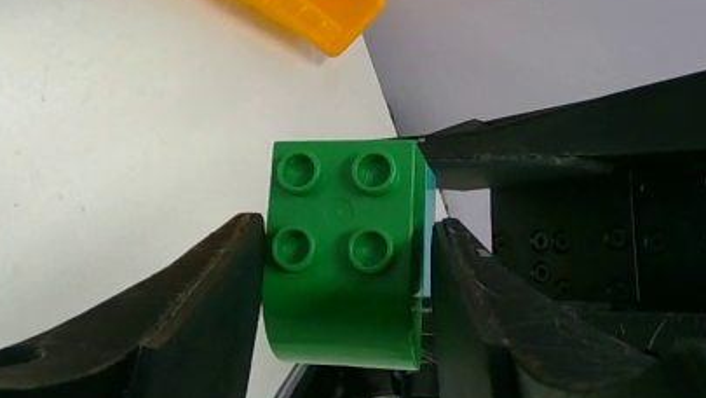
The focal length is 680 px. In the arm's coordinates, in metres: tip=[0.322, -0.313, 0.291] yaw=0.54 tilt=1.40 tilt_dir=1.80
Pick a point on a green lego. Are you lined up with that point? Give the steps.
Green lego: pixel (351, 203)
Going straight down, the gripper lands: left of the picture
Offset right in the picture ≈ -0.011 m (as if seen from straight overhead; perspective puts the point's pixel right of the landing spot)
Offset up in the picture ≈ 0.002 m
Picture right, in the arm's axes = (cos(yaw), sin(yaw)) = (cos(0.54), sin(0.54)) = (0.858, 0.514)
Picture up, in the arm's axes = (-sin(yaw), cos(yaw)) = (-0.514, 0.858)
Move = offset right · picture right + offset up · picture up = -0.011 · (0.858, 0.514) + 0.002 · (-0.514, 0.858) = (-0.010, -0.004) m
Goal = tip + move = (0.322, -0.313) + (-0.010, -0.004) = (0.312, -0.317) m
Distance to move = √((-0.010)² + (-0.004)²) = 0.011 m
Lined up (within 0.02 m)? 0.011 < 0.02, so yes
